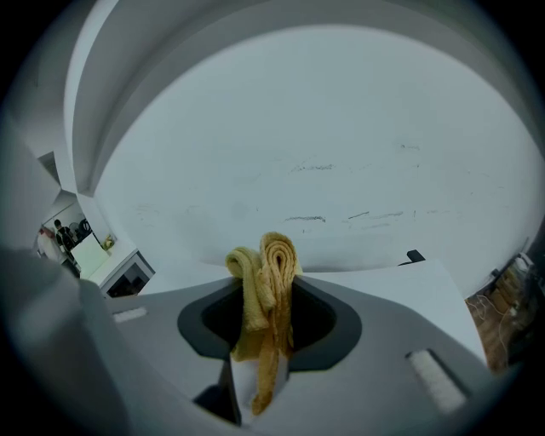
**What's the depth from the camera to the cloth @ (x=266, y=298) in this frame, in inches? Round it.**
3 in

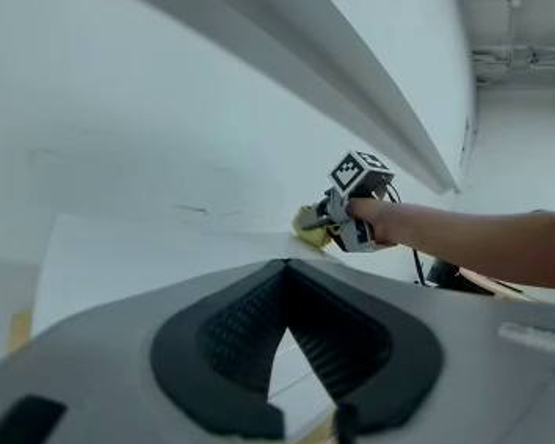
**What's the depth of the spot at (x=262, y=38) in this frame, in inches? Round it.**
17 in

